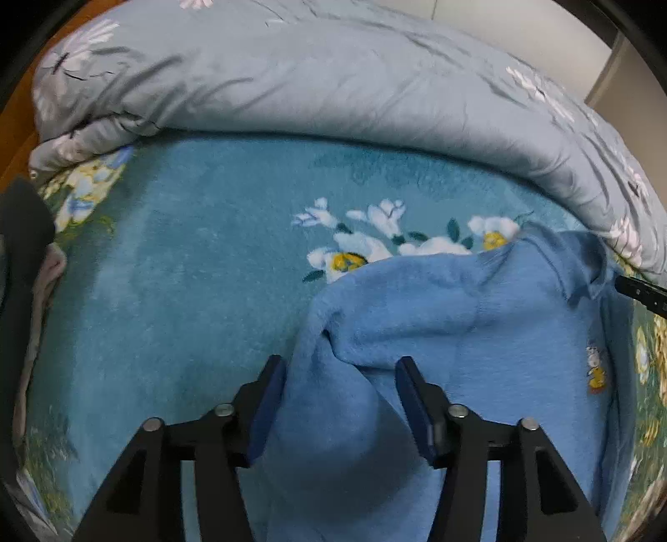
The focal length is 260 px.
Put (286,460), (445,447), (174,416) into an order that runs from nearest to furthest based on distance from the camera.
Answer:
(445,447), (286,460), (174,416)

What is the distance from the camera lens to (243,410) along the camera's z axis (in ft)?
0.261

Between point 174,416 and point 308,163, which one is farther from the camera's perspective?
point 308,163

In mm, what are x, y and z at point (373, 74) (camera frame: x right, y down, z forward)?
(39, -239, 202)

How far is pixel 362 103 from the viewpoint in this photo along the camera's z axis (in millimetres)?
190

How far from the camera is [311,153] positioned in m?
0.216

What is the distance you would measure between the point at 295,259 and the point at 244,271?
0.038m

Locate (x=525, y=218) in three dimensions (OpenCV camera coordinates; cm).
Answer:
(19.2, -7.7, 20.4)

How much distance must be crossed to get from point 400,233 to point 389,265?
0.052m

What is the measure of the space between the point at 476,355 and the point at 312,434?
0.113 metres

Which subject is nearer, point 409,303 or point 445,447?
point 445,447

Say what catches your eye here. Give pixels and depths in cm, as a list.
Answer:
- quilt (292, 84): 18.8 cm

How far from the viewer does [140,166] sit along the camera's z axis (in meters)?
0.213

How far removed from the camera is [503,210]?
20.5cm

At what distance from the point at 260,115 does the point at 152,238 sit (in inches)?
6.00

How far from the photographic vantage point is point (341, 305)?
0.143 meters

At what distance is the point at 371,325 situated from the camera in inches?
5.73

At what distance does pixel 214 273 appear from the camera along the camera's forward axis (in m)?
0.174
